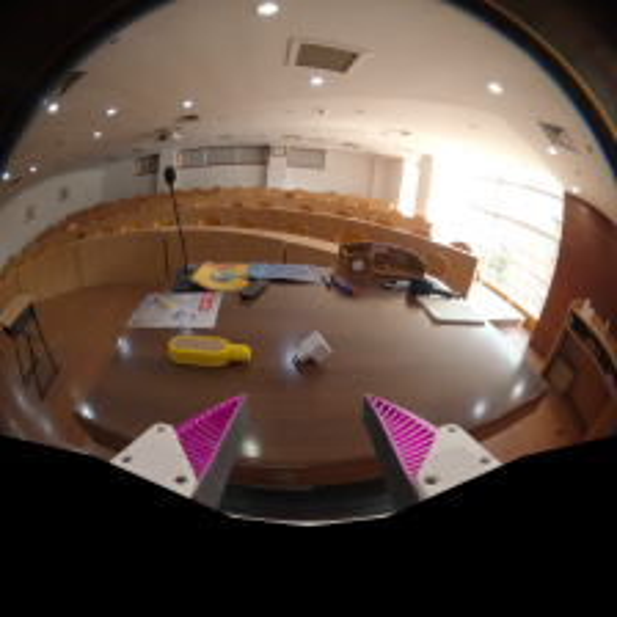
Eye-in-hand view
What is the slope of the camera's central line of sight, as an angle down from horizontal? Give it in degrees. 28
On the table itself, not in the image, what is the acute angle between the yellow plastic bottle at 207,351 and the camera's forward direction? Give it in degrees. 77
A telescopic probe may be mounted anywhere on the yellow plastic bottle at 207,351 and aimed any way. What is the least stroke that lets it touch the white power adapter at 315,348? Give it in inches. 4
